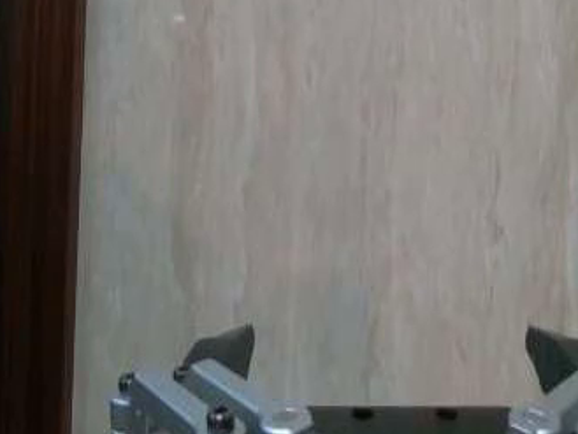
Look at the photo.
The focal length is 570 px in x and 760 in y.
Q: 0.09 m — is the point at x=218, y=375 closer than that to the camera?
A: No.
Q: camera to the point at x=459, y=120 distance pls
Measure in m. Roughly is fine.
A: 0.49
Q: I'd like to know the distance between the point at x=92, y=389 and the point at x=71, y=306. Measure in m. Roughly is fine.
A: 0.06
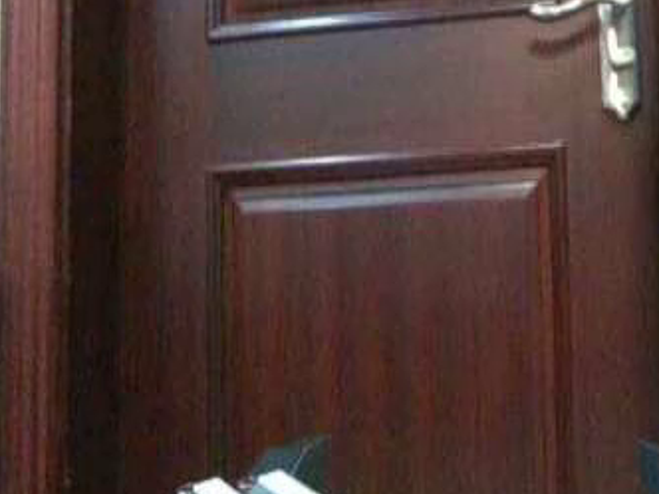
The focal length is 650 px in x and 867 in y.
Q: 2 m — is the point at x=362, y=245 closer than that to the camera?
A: Yes.
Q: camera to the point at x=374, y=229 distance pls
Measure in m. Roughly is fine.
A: 0.80
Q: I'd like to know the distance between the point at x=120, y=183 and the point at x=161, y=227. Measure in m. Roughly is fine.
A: 0.07
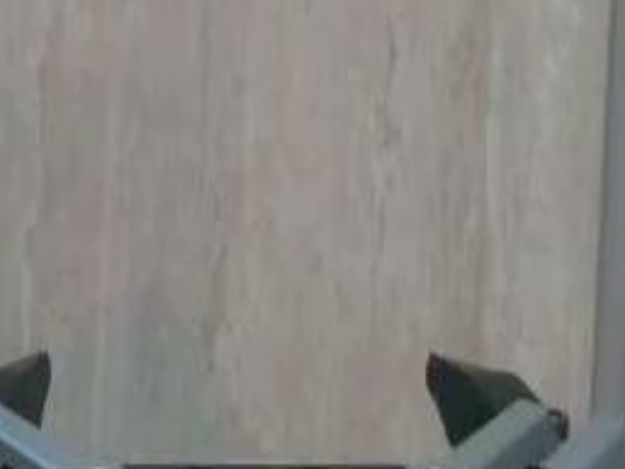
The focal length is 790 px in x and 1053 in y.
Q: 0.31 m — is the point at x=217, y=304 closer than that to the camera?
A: No.
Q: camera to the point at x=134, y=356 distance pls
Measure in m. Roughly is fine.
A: 0.50
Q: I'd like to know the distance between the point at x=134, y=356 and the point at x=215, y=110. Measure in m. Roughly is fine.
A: 0.13
